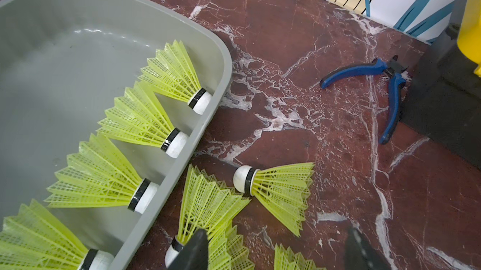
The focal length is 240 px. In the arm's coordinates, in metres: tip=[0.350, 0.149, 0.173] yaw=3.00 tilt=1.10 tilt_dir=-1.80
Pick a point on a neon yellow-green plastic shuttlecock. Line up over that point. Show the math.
Neon yellow-green plastic shuttlecock: at (136, 121)
Spot straight below the gripper: (246, 269)
Error right in the picture ≈ -0.116 m
Error up in the picture ≈ 0.106 m
Picture right, in the arm's axes = (cos(yaw), sin(yaw)) = (cos(3.00), sin(3.00)) = (-0.990, 0.141)
Picture up, in the arm's axes = (-sin(yaw), cos(yaw)) = (-0.141, -0.990)
Move = error right · picture right + error up · picture up = -0.116 · (-0.990, 0.141) + 0.106 · (-0.141, -0.990) = (0.100, -0.121) m
Goal = tip + move = (0.350, 0.149) + (0.100, -0.121) = (0.450, 0.028) m
Distance to move = √(0.100² + (-0.121)²) = 0.157 m
Lined up before the move (within 0.02 m)? 0.157 ≥ 0.02, so no
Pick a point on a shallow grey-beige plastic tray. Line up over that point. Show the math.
Shallow grey-beige plastic tray: at (38, 62)
Spot straight below the gripper: (246, 269)
Error right in the picture ≈ -0.266 m
Error up in the picture ≈ 0.190 m
Picture right, in the arm's axes = (cos(yaw), sin(yaw)) = (cos(3.00), sin(3.00)) = (-0.990, 0.141)
Picture up, in the arm's axes = (-sin(yaw), cos(yaw)) = (-0.141, -0.990)
Move = error right · picture right + error up · picture up = -0.266 · (-0.990, 0.141) + 0.190 · (-0.141, -0.990) = (0.237, -0.226) m
Goal = tip + move = (0.350, 0.149) + (0.237, -0.226) = (0.587, -0.077) m
Distance to move = √(0.237² + (-0.226)²) = 0.327 m
Lined up before the move (within 0.02 m)? 0.327 ≥ 0.02, so no
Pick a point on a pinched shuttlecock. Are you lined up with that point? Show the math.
Pinched shuttlecock: at (98, 181)
Spot straight below the gripper: (246, 269)
Error right in the picture ≈ -0.129 m
Error up in the picture ≈ 0.052 m
Picture right, in the arm's axes = (cos(yaw), sin(yaw)) = (cos(3.00), sin(3.00)) = (-0.990, 0.141)
Picture up, in the arm's axes = (-sin(yaw), cos(yaw)) = (-0.141, -0.990)
Move = error right · picture right + error up · picture up = -0.129 · (-0.990, 0.141) + 0.052 · (-0.141, -0.990) = (0.120, -0.070) m
Goal = tip + move = (0.350, 0.149) + (0.120, -0.070) = (0.470, 0.079) m
Distance to move = √(0.120² + (-0.070)²) = 0.139 m
Lined up (within 0.02 m)? 0.139 ≥ 0.02, so no
